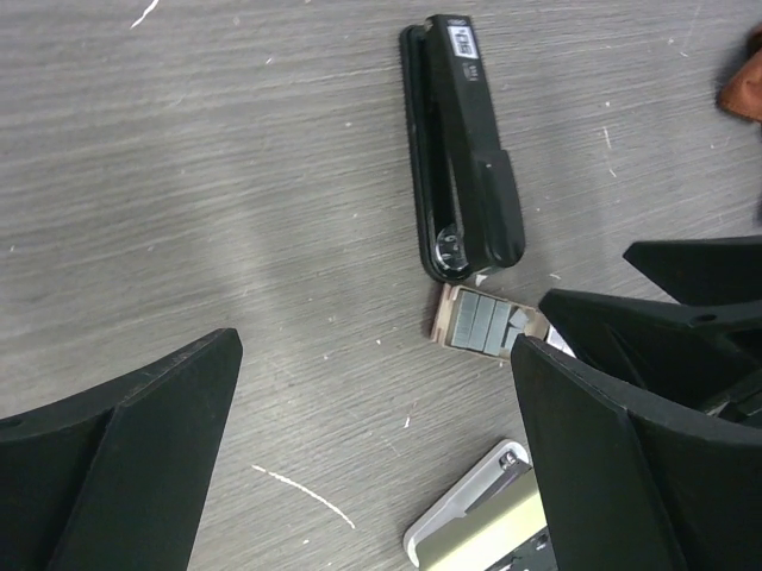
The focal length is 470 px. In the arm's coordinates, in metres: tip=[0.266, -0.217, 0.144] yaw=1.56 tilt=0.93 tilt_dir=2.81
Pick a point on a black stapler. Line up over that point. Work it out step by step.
Black stapler: at (467, 196)
Going straight down, the gripper lands at: (287, 312)
Offset right in the image ≈ 0.085 m
Offset up in the image ≈ 0.065 m
Image right, in the arm's axes = (cos(yaw), sin(yaw)) = (cos(1.56), sin(1.56)) = (0.011, 1.000)
Image up, in the arm's axes = (-sin(yaw), cos(yaw)) = (-1.000, 0.011)
Move = offset right × image right + offset up × image up = 0.085 × (0.011, 1.000) + 0.065 × (-1.000, 0.011) = (-0.064, 0.086) m
New position = tip + move = (0.266, -0.217) + (-0.064, 0.086) = (0.202, -0.131) m
Length of the move = √((-0.064)² + 0.086²) = 0.107 m
Lined up to begin with (within 0.02 m)? 0.107 ≥ 0.02, so no
